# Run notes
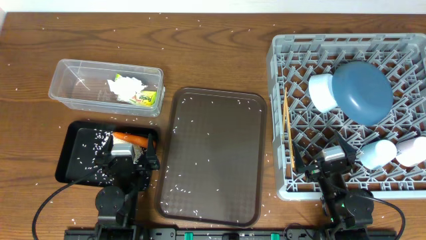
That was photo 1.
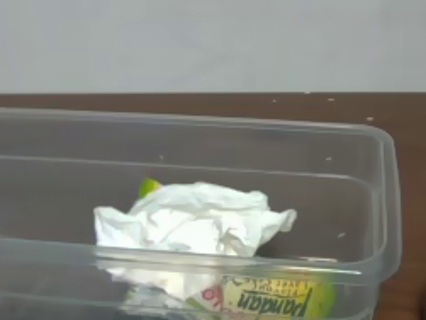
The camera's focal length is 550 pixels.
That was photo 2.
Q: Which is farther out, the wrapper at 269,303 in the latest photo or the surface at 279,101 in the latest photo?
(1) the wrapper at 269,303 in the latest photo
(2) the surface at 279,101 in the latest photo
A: 2
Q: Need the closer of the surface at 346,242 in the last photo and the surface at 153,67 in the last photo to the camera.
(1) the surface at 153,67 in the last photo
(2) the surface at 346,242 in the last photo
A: 2
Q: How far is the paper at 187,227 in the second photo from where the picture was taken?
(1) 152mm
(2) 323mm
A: 2
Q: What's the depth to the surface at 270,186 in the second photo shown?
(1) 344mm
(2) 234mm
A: 1
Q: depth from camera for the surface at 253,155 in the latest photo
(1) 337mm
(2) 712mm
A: 1
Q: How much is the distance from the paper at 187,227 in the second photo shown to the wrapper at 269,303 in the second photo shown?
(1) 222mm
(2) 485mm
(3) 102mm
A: 3
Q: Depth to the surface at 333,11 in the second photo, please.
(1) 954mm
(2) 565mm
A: 2
